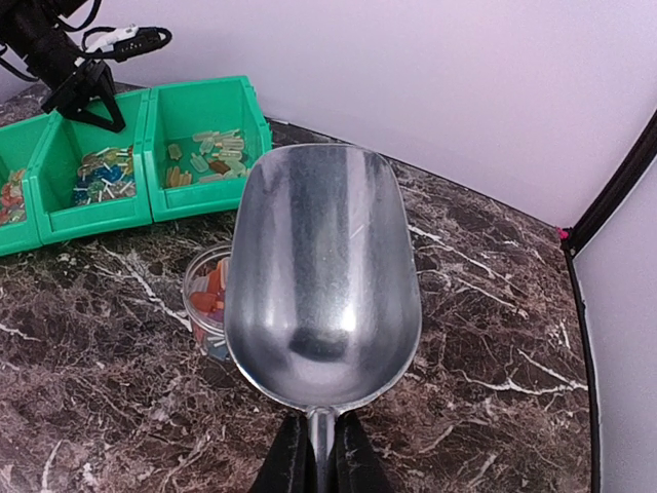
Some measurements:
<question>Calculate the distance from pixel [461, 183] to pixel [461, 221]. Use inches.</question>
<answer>5.1</answer>
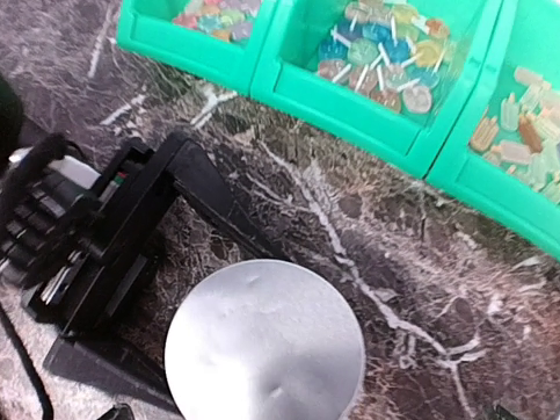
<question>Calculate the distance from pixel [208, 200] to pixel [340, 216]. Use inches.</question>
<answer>3.9</answer>
